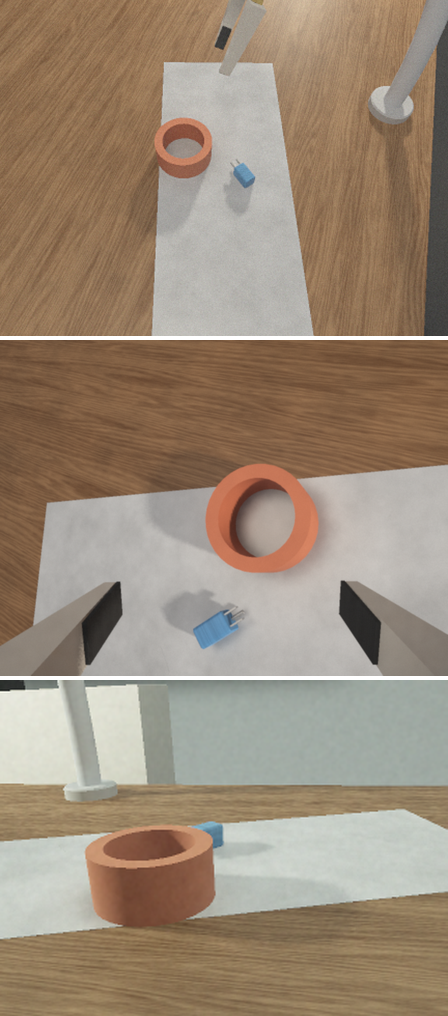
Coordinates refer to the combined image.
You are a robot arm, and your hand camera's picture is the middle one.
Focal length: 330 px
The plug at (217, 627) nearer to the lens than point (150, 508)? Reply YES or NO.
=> YES
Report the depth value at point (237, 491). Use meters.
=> Point (237, 491) appears at a camera distance of 0.344 m.
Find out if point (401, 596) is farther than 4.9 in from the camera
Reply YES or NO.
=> YES
